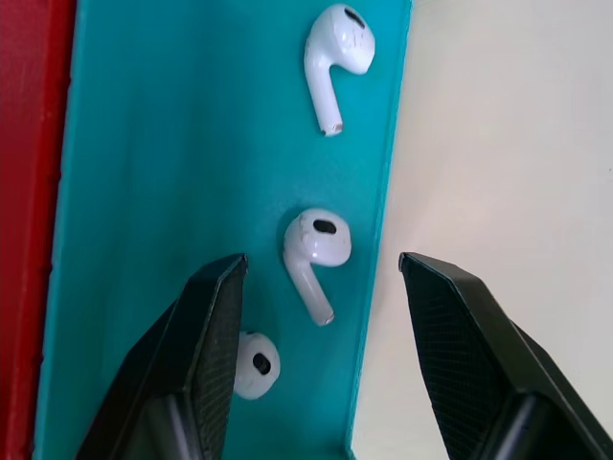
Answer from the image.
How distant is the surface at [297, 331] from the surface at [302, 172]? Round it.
2 in.

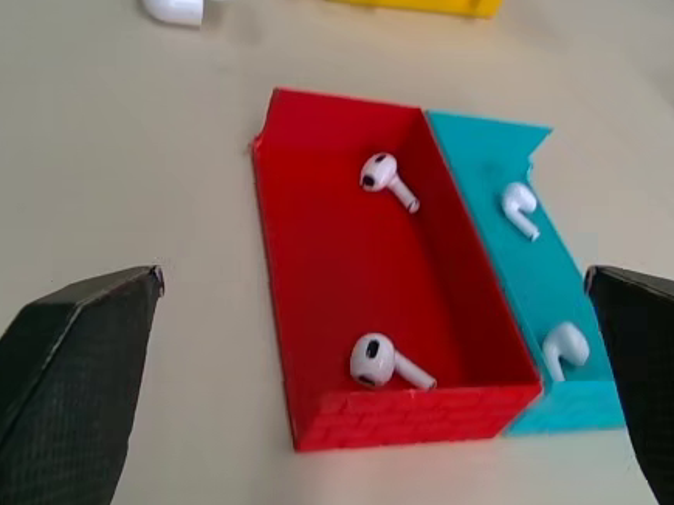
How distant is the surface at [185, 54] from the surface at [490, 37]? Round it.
9 in.

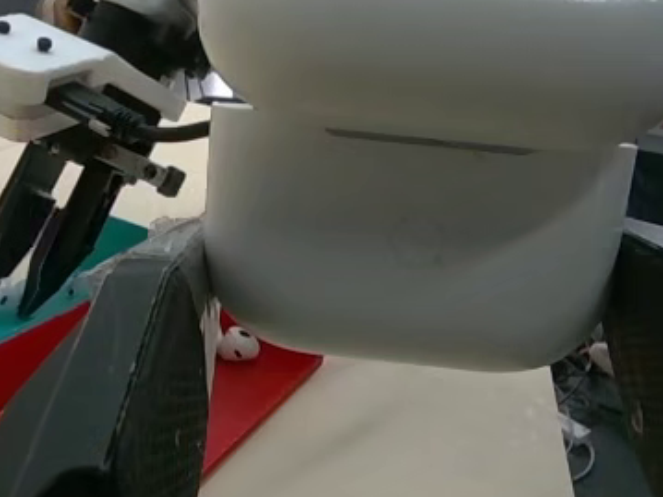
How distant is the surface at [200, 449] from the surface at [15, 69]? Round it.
8 in.

